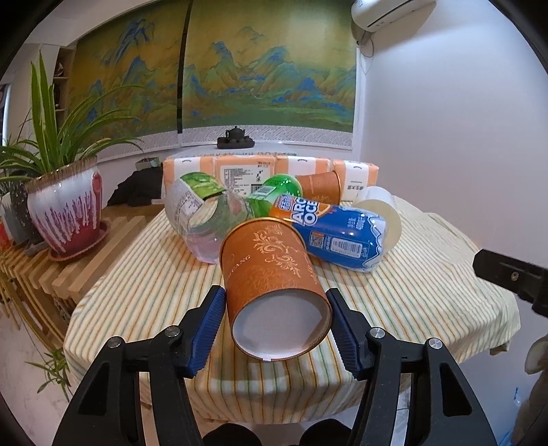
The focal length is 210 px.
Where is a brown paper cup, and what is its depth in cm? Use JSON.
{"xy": [278, 307], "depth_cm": 9.7}
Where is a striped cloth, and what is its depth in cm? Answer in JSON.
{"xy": [425, 291], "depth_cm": 18.6}
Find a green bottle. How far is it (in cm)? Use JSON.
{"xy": [278, 185], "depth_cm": 29.4}
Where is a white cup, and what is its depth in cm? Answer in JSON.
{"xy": [373, 199], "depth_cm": 22.3}
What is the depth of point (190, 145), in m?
1.57
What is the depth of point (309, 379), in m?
0.11
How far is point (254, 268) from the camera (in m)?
0.11
